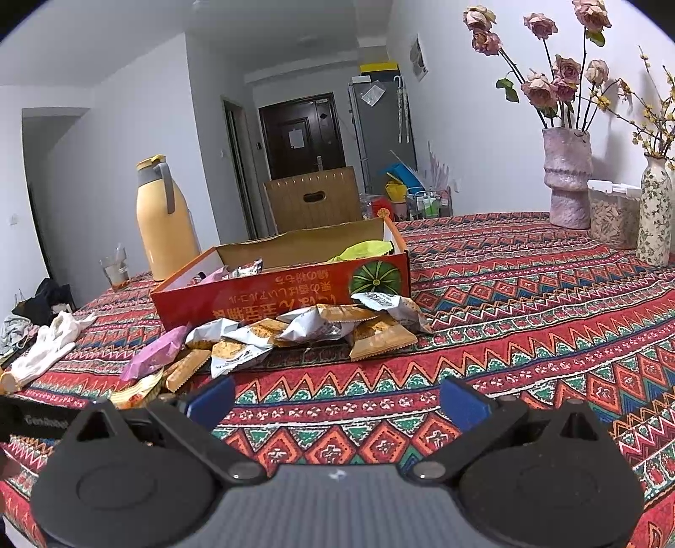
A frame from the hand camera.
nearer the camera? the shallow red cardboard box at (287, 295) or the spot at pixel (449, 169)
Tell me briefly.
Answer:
Closer: the shallow red cardboard box at (287, 295)
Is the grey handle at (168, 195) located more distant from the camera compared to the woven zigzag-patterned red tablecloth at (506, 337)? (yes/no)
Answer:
yes
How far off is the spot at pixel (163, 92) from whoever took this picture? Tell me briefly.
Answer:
216.6 centimetres or so.
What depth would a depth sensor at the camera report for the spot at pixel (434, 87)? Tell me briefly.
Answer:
Around 170.8 centimetres.
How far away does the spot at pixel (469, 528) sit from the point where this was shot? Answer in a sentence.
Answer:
The depth is 3.8 centimetres.
